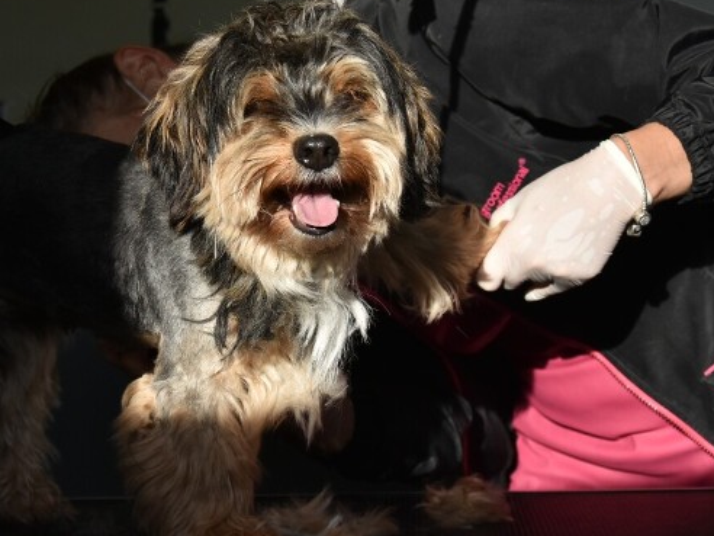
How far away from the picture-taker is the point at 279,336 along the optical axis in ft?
6.35

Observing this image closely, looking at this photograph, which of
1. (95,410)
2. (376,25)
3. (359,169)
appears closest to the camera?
(359,169)

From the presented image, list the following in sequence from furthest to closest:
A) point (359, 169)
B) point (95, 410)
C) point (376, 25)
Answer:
point (95, 410) → point (376, 25) → point (359, 169)

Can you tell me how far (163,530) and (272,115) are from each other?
606 millimetres

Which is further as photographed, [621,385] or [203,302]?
[621,385]

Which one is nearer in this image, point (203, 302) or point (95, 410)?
point (203, 302)

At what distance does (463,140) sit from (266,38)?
2.01ft

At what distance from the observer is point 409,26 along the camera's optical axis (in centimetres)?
238

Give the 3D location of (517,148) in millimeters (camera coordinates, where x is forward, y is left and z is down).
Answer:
(2352, -273, -203)

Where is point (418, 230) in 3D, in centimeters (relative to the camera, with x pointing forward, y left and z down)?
(208, -9, -6)

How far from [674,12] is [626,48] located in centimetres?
10

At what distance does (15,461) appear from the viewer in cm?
242

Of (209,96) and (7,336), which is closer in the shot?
(209,96)

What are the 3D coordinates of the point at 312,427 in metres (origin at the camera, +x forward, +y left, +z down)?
(2.11, 0.07, 0.25)

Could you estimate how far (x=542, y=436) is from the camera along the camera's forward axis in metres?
2.83

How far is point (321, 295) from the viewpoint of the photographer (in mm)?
1936

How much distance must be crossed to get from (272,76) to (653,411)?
1.10 metres

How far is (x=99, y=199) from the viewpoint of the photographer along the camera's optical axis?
6.94 feet

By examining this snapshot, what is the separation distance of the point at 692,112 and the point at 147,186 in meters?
0.80

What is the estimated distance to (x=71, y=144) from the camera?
2.19 metres

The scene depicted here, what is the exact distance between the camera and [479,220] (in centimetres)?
215

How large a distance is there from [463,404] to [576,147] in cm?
70

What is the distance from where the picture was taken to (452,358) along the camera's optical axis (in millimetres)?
2819
